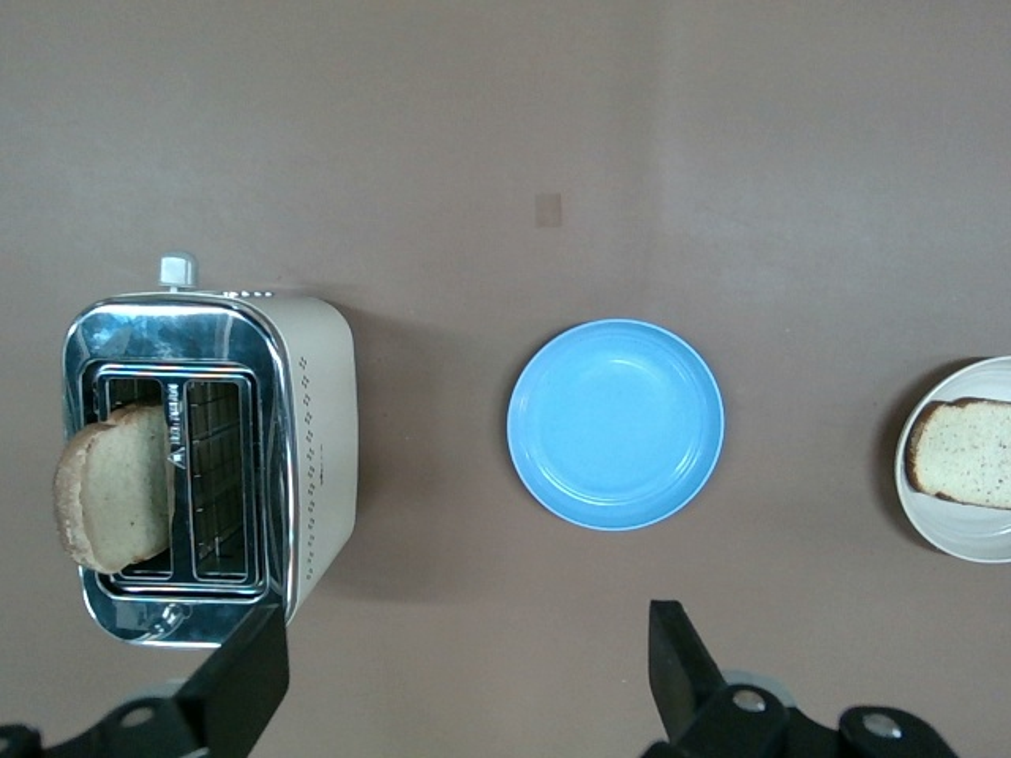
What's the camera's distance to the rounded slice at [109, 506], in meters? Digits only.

0.383

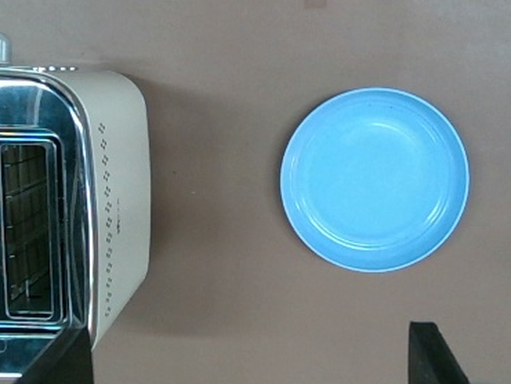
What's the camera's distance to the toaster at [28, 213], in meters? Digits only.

0.436

